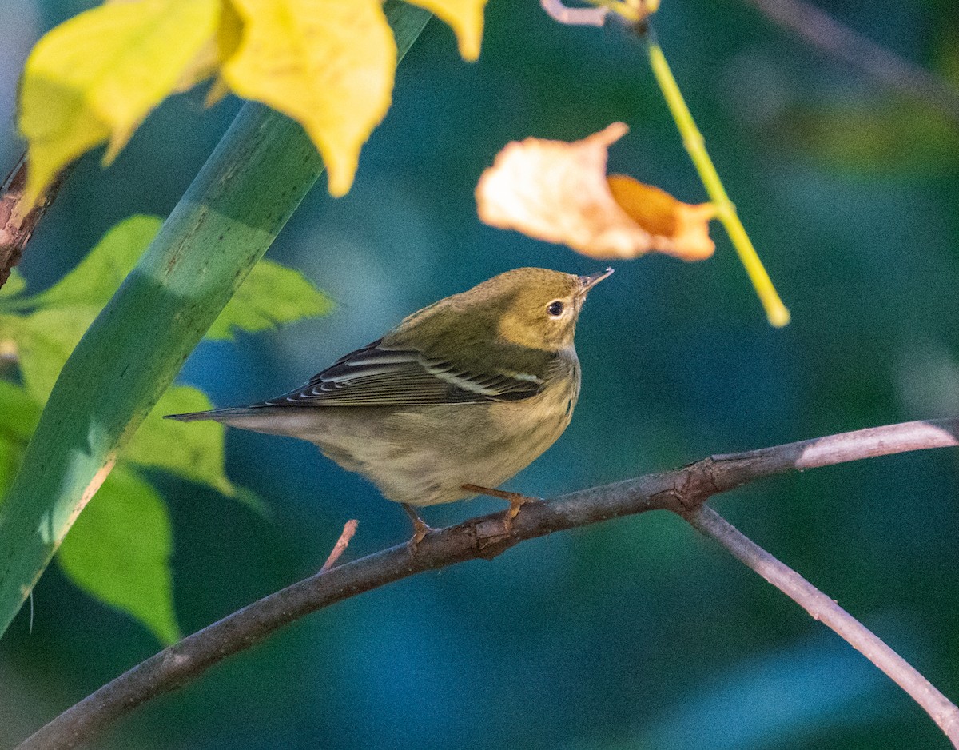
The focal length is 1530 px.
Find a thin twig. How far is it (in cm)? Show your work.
Position in the image: (714, 187)
Opposite edges: (646, 34), (781, 325)
Size in the image = √((781 − 646)² + (325 − 34)²) = 321 px
Actual size ≈ 8.1 cm
Depth = focal length × actual size ÷ size in the image = 1530 × 8.1 ÷ 321 = 38.6 cm
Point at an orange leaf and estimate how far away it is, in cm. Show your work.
Position in the image: (588, 201)
Opposite edges: (484, 173), (710, 240)
Size in the image = √((710 − 484)² + (240 − 173)²) = 236 px
Actual size ≈ 6.0 cm
Depth = focal length × actual size ÷ size in the image = 1530 × 6.0 ÷ 236 = 38.9 cm
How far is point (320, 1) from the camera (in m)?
0.380
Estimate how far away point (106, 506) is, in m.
0.569
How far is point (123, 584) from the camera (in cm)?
56.3
